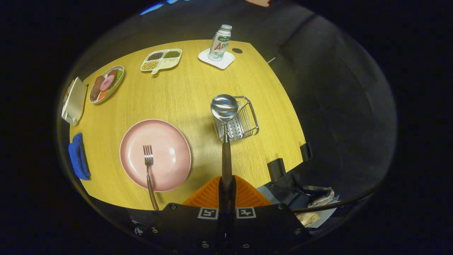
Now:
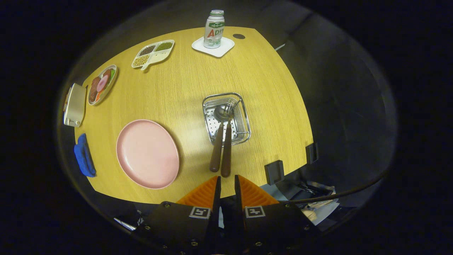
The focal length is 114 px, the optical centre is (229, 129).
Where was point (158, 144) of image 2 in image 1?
[168, 144]
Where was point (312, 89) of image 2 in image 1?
[300, 97]
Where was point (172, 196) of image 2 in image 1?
[177, 197]
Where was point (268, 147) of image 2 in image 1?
[268, 147]
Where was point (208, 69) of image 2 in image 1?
[214, 79]
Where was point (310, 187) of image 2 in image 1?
[307, 190]
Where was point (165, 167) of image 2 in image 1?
[174, 167]
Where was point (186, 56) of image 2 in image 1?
[193, 66]
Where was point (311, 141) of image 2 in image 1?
[304, 142]
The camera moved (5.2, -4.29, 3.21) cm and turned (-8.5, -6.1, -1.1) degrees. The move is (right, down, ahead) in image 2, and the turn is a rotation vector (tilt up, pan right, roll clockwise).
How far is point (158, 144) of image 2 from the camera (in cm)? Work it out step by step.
In image 1: (168, 144)
Lens distortion: too large to triangulate
Estimated depth ≈ 24.8 cm
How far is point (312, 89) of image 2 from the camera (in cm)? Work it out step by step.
In image 1: (300, 97)
Lens distortion: too large to triangulate
Estimated depth ≈ 47.8 cm
